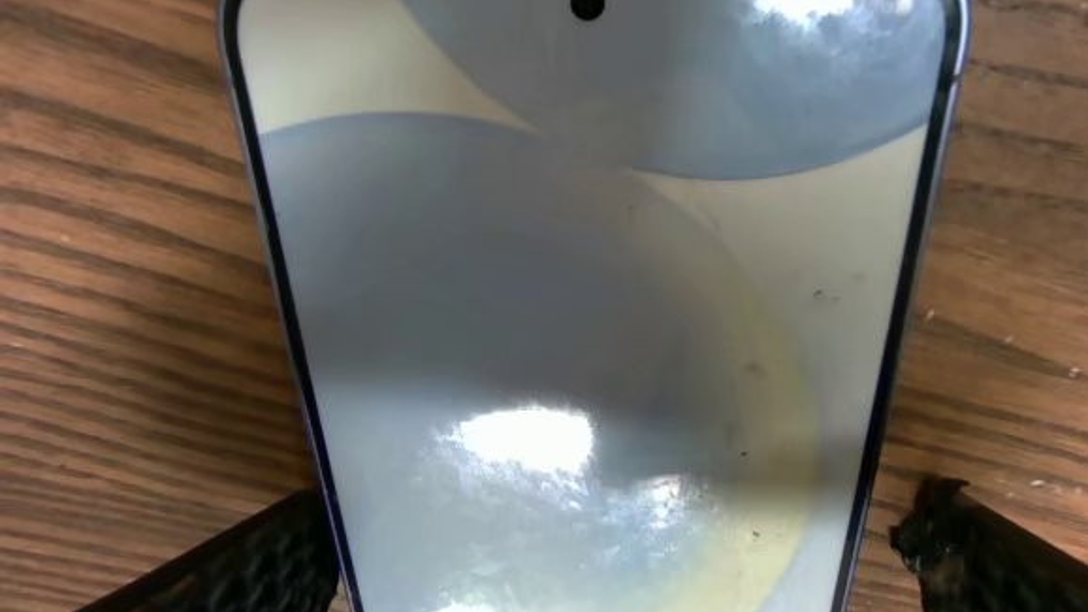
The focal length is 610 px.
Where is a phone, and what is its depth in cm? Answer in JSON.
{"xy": [595, 162], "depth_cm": 6.9}
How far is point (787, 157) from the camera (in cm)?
6.9
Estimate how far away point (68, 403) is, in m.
0.088
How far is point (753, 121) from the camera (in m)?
0.067
